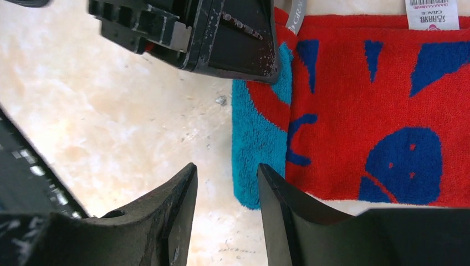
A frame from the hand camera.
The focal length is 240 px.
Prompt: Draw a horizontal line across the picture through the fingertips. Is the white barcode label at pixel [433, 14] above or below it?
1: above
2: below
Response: 1

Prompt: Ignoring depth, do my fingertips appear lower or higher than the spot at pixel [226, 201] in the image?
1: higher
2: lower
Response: 1

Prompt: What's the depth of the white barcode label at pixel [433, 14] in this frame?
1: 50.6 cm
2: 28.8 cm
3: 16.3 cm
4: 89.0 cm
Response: 3

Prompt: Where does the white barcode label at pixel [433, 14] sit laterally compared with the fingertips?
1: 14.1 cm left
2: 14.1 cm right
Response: 2

